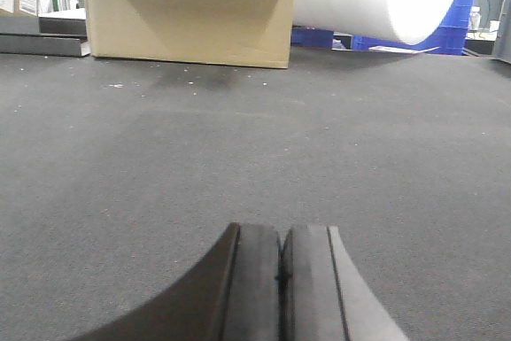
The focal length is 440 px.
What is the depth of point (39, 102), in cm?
67.5
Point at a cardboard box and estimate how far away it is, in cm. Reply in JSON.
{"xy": [211, 16], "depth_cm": 94.5}
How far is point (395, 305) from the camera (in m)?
0.301
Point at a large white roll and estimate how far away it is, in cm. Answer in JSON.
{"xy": [392, 3], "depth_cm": 102.6}
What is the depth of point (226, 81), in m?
0.859
